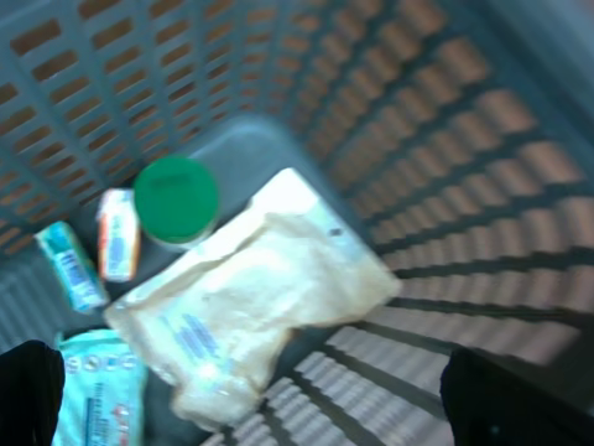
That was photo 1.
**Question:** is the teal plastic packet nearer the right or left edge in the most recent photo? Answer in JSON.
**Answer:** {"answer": "left"}

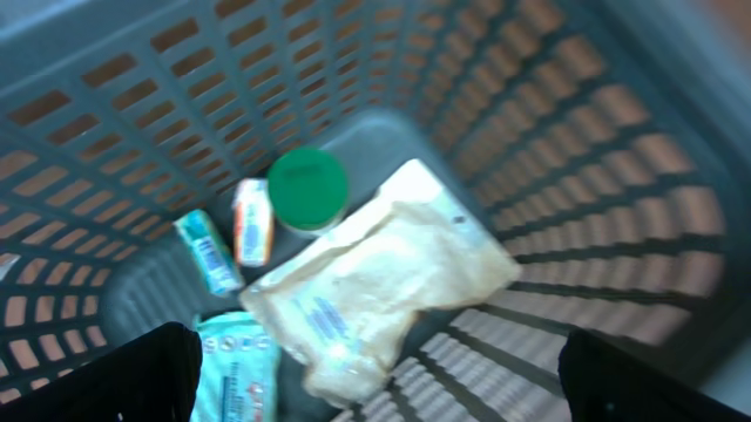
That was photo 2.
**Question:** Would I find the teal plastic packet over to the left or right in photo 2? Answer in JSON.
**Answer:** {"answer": "left"}

